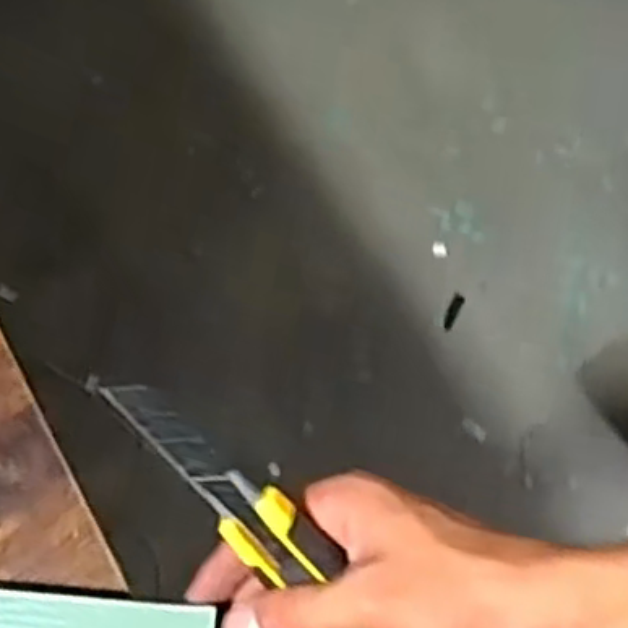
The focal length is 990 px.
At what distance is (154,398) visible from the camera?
4.140 feet

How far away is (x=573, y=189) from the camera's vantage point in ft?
4.668

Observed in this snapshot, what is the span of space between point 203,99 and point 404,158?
298 millimetres

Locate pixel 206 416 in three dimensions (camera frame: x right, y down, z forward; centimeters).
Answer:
(-13.8, 13.2, 127.6)

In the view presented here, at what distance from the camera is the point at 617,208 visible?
1442mm

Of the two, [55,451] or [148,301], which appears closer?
[55,451]

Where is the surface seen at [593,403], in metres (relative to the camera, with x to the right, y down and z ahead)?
(0.362, 0.116, 1.317)

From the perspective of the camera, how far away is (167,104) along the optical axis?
53.92 inches

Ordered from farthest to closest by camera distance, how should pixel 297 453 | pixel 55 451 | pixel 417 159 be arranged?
1. pixel 417 159
2. pixel 297 453
3. pixel 55 451

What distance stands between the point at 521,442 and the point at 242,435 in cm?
36.3

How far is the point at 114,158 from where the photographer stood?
4.429 feet

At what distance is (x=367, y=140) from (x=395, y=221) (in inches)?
4.89

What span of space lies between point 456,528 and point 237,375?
0.935 metres

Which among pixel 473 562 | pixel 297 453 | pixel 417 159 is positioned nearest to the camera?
pixel 473 562

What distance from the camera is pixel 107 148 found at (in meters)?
1.348

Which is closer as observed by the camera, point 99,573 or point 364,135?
point 99,573

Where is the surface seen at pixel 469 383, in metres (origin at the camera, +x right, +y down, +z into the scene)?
(0.206, 0.092, 1.333)

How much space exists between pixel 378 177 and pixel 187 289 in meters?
0.321

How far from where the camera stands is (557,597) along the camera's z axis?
37.1 cm

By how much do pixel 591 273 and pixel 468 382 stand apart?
28.3 centimetres

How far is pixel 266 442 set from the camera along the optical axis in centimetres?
130.0

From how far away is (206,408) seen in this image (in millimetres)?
1284
